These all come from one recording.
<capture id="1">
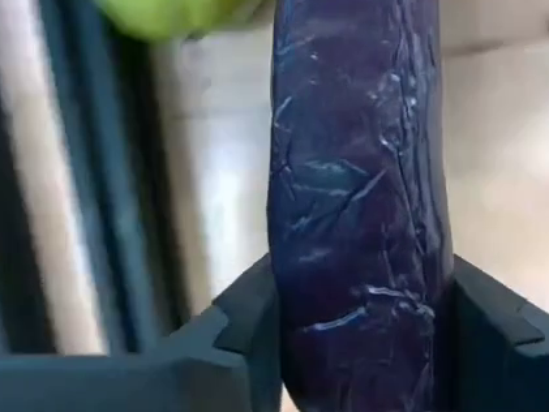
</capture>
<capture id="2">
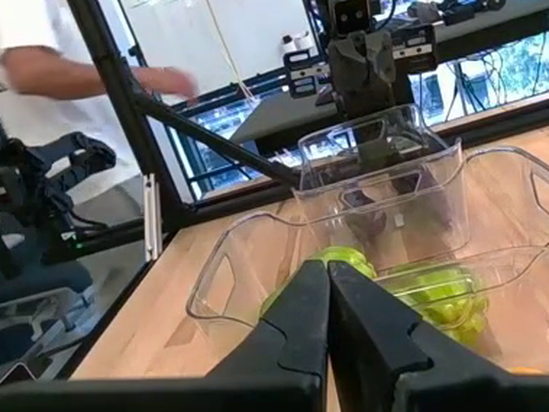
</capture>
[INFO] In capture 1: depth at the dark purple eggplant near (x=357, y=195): 7.5cm
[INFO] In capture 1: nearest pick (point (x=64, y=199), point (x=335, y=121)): point (x=335, y=121)
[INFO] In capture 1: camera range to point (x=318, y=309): 7.7cm
